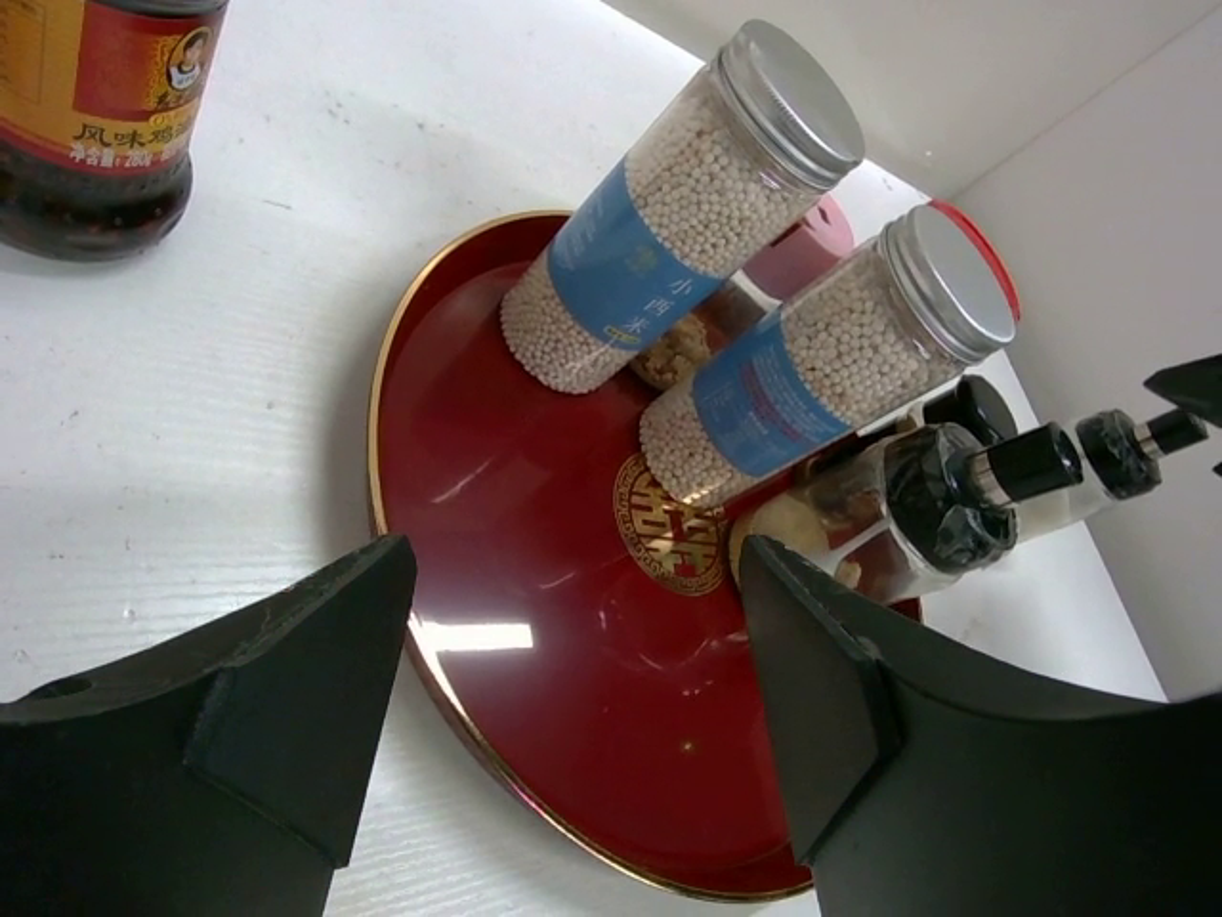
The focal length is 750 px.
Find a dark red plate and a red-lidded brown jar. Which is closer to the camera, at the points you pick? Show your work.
Dark red plate: at (579, 639), depth ≈ 28.0 cm
Red-lidded brown jar: at (104, 77), depth ≈ 17.7 cm
Compare the depths: 17.7 < 28.0
Closer to the camera: red-lidded brown jar
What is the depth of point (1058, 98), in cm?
74.1
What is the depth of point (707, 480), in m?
0.325
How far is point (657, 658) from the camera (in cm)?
29.9
